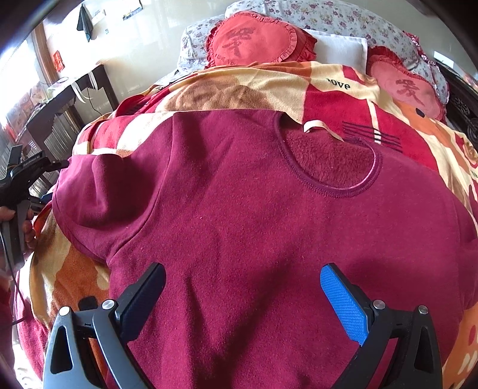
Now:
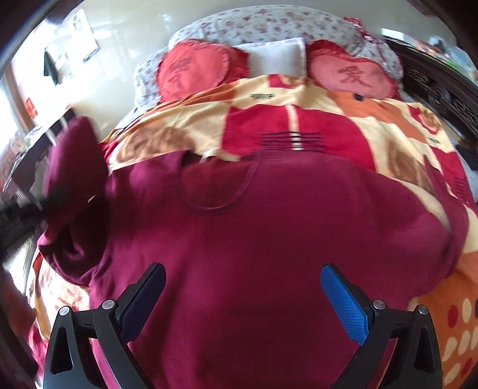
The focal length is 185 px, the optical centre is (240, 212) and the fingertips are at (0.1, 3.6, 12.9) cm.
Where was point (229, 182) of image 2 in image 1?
[352, 162]
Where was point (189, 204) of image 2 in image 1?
[304, 176]
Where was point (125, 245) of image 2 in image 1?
[184, 212]
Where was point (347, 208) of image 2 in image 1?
[444, 218]
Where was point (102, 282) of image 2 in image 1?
[128, 257]
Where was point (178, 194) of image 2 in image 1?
[283, 159]
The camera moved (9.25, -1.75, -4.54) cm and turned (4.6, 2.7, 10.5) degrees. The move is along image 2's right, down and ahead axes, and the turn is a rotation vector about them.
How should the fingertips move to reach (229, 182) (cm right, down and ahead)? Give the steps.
In image 1: (352, 162)
Lens distortion: too large to triangulate
Estimated depth ≈ 18.6 cm
Right of the camera = (x - centre x) * depth / focal length = (229 - 240) * 18.6 / 185 = -1.1 cm
Down from the camera = (y - centre y) * depth / focal length = (182 - 212) * 18.6 / 185 = -3.0 cm
Offset = (right, down, depth) - fingertips = (-1.1, -3.0, 18.6) - (0.1, 3.6, 12.9) = (-1.2, -6.6, 5.7) cm
Is that point where the fingertips would close? no
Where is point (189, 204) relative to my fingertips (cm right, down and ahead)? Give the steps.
In image 1: (304, 176)
Lens distortion: small
Without the rotation = (304, 176) rotated by (-4.6, -2.7, -10.5) degrees = (288, 182)
Shift in x = 288 - 189 = 99 px
Pixels from centre = 288 - 240 = 48 px
Depth = (focal length * move right - pixels from centre * move ahead) / shift = (185 * 9.25 - 48 * (-4.54)) / 99 = (1711.25 - (-217.92)) / 99 = 1929.17 / 99 = 19.5 cm
Right of the camera = (x - centre x) * depth / focal length = (189 - 240) * 19.5 / 185 = -5.4 cm
Down from the camera = (y - centre y) * depth / focal length = (204 - 212) * 19.5 / 185 = -0.8 cm
Offset = (right, down, depth) - fingertips = (-5.4, -0.8, 19.5) - (0.1, 3.6, 12.9) = (-5.5, -4.4, 6.6) cm
Is that point where the fingertips would close? no
